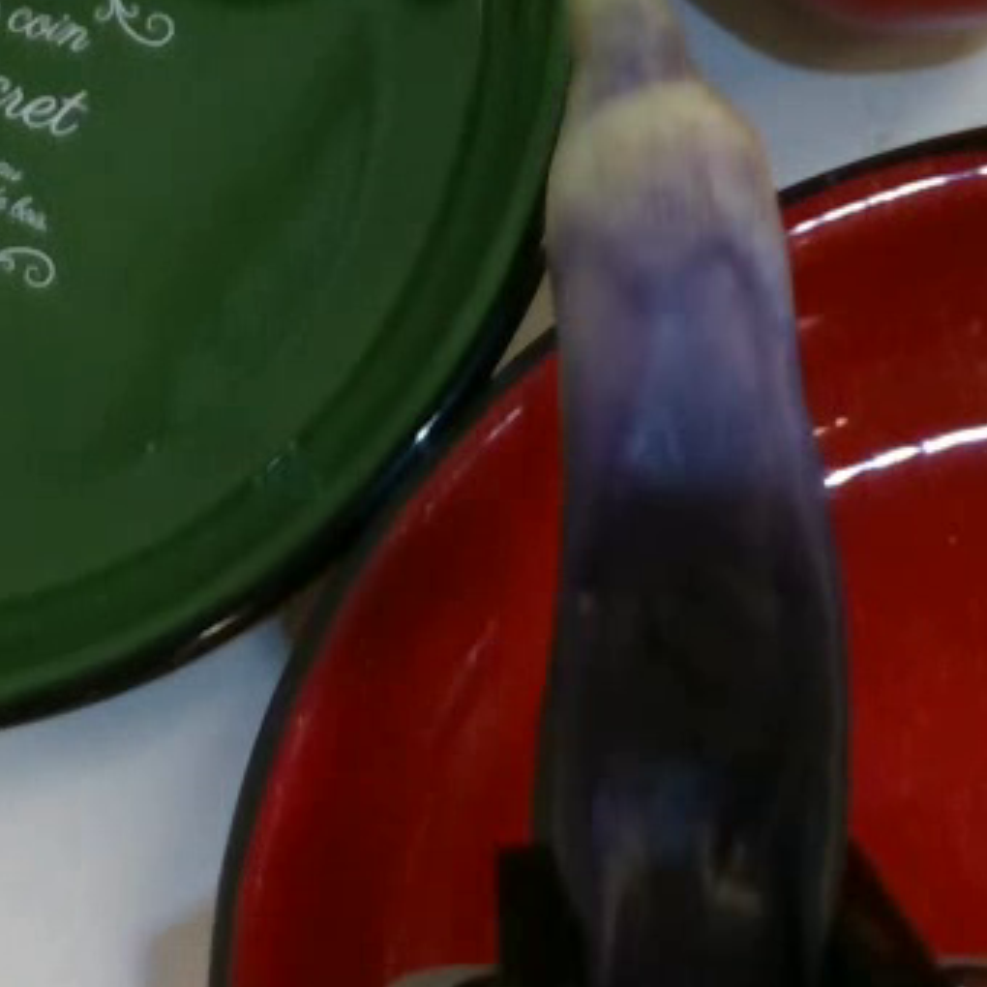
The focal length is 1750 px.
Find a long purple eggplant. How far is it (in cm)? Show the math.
Location: (692, 767)
Edges: (561, 579), (834, 579)
Size in pixels = 834 − 561 = 273 px
Actual size ≈ 2.5 cm
Depth = focal length × actual size ÷ size in pixels = 1750 × 2.5 ÷ 273 = 16.0 cm
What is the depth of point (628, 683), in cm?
16.0
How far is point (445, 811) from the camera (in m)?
0.261
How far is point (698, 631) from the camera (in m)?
0.158
